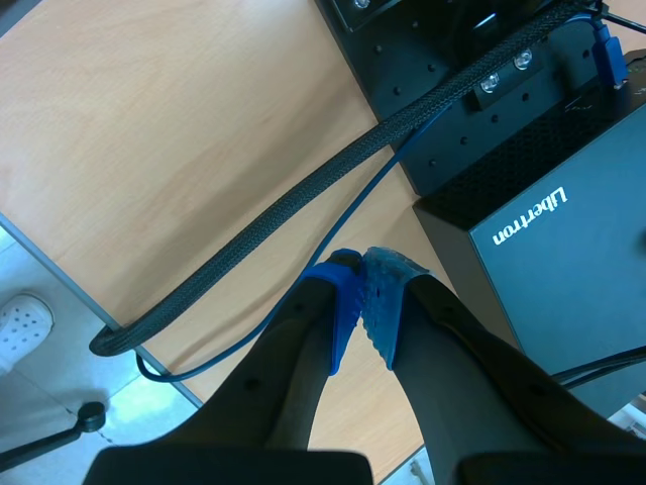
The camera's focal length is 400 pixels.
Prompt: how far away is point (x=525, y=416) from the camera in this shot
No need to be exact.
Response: 60 mm

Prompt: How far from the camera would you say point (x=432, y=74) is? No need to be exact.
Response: 283 mm

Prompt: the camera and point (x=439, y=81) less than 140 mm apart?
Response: no

